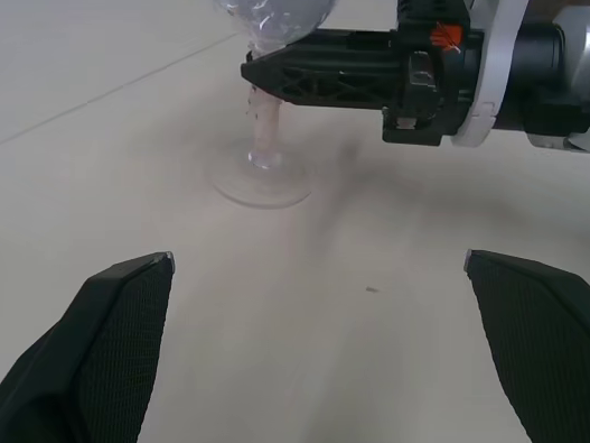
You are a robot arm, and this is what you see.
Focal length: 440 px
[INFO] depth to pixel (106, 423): 6.5 cm
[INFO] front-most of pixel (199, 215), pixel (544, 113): pixel (544, 113)
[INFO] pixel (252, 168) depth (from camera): 26.5 cm
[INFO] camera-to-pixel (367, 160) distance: 29.8 cm
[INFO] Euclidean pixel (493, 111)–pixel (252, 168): 13.4 cm
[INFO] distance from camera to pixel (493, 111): 19.0 cm
